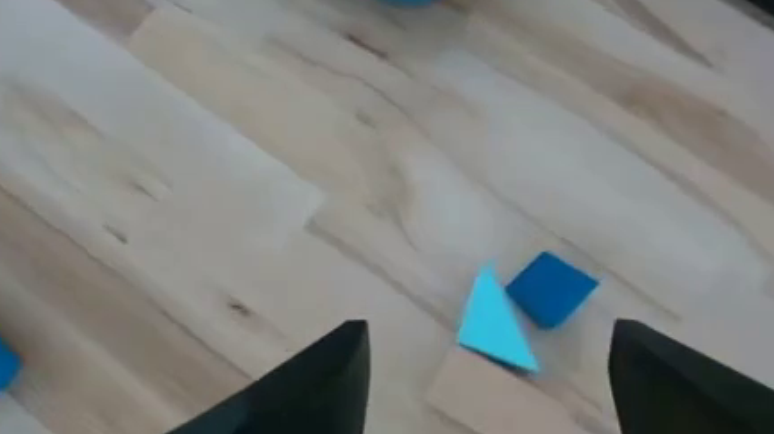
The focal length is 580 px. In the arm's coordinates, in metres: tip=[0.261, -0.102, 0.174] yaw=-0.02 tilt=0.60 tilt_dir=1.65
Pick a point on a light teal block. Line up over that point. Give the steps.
Light teal block: pixel (492, 334)
Where the gripper would land: (487, 369)
Gap right in the picture ~ 0.002 m
Gap up in the picture ~ 0.016 m
Picture right, in the arm's axes = (cos(yaw), sin(yaw)) = (cos(-0.02), sin(-0.02)) = (1.000, -0.020)
Picture up, in the arm's axes = (-sin(yaw), cos(yaw)) = (0.020, 1.000)
Move = gap right * picture right + gap up * picture up = 0.002 * (1.000, -0.020) + 0.016 * (0.020, 1.000) = (0.002, 0.016) m
Target = tip + move = (0.261, -0.102) + (0.002, 0.016) = (0.263, -0.086) m
Length of the move = sqrt(0.002**2 + 0.016**2) = 0.016 m
Already lined up (within 0.02 m)? 0.016 < 0.02, so yes
